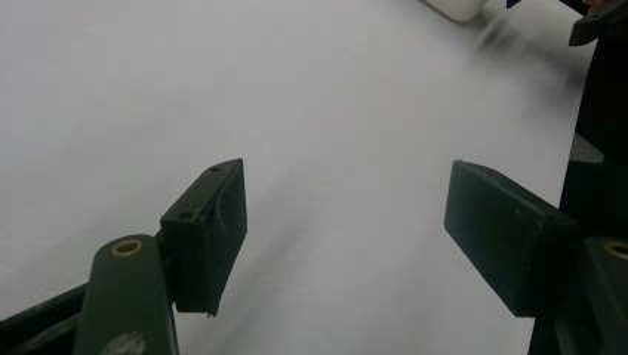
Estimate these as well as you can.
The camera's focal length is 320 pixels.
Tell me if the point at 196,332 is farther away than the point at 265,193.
no
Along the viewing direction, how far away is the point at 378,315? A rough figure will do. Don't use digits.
fifteen centimetres
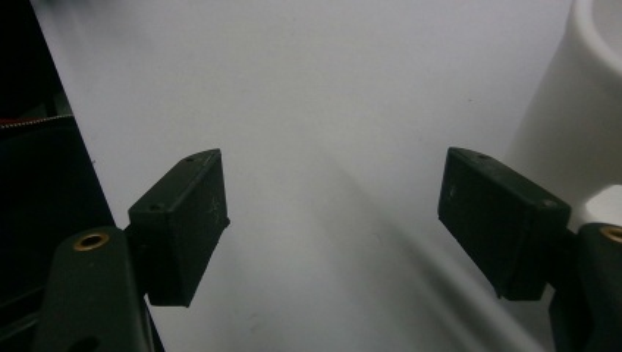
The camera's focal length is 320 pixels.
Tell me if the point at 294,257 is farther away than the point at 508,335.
yes
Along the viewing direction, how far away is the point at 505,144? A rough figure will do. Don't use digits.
fifteen centimetres
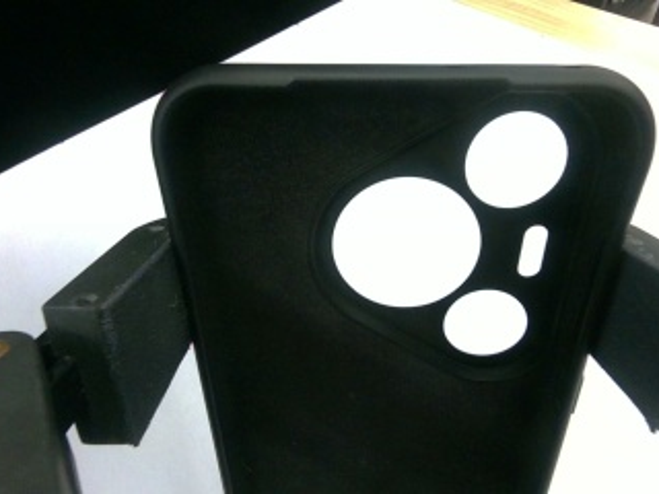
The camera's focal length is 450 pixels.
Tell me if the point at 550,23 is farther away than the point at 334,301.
yes
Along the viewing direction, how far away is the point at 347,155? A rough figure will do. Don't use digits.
six centimetres
